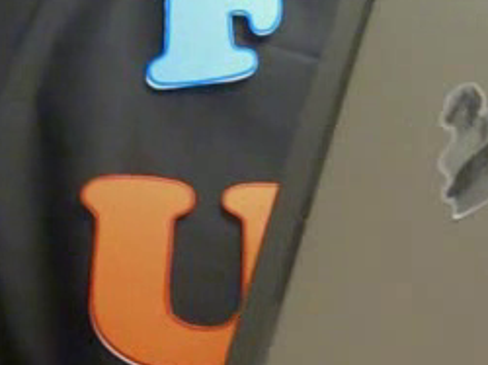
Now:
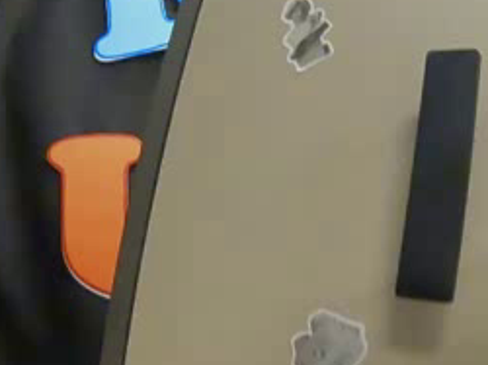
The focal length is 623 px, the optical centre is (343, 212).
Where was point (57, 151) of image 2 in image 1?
[93, 190]
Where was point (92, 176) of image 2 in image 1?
[132, 224]
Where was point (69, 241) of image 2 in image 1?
[98, 297]
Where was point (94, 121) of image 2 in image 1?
[138, 159]
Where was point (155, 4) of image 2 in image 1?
[222, 27]
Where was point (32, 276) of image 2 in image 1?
[50, 327]
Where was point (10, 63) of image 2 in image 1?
[48, 79]
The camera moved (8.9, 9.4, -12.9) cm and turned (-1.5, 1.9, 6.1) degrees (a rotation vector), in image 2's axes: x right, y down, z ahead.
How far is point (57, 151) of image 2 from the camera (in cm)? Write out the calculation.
Match in image 1: (93, 190)
Lens distortion: too large to triangulate
Estimated depth ≈ 96.2 cm
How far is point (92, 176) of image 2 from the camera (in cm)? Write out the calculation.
Match in image 1: (132, 224)
Lens distortion: too large to triangulate
Estimated depth ≈ 96.6 cm
